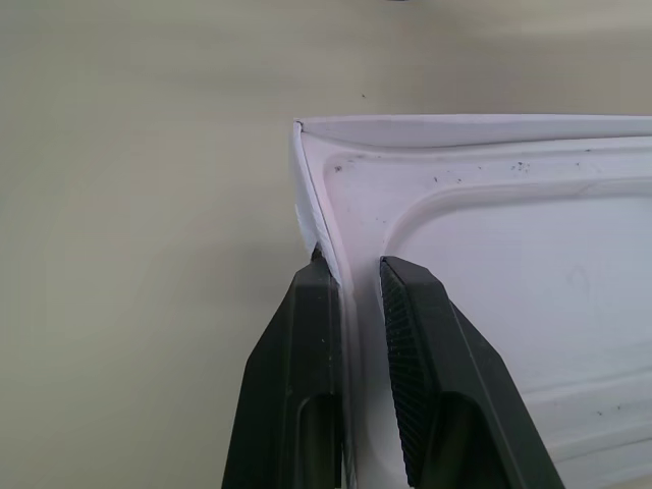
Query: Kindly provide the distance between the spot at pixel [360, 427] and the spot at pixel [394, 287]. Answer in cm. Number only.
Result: 2.9
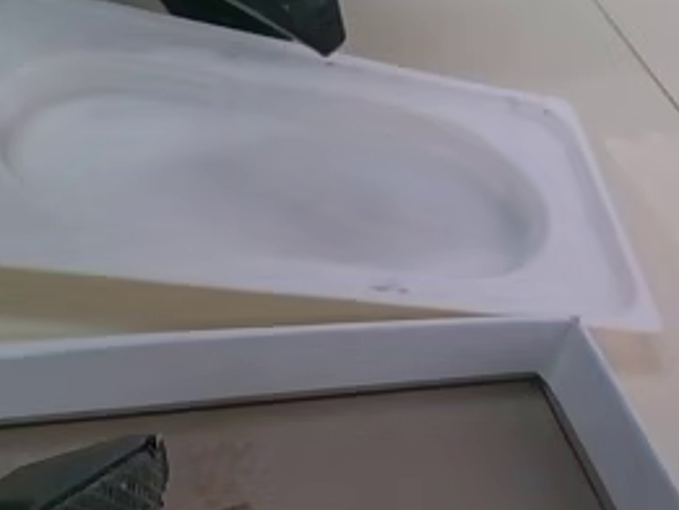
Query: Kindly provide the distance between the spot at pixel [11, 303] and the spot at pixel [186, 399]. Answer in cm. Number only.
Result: 3.9
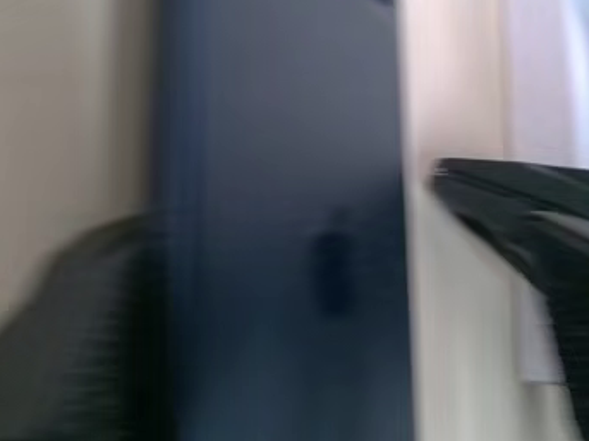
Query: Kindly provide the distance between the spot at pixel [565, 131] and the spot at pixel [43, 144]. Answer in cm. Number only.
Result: 16.7
